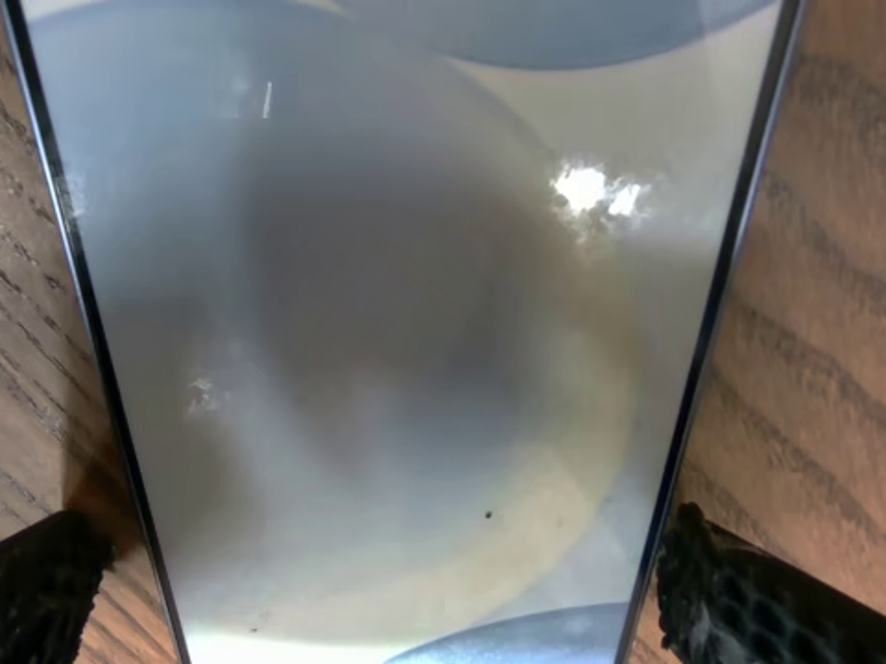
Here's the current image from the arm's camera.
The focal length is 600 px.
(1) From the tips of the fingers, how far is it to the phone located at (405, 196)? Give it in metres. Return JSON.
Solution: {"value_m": 0.055}
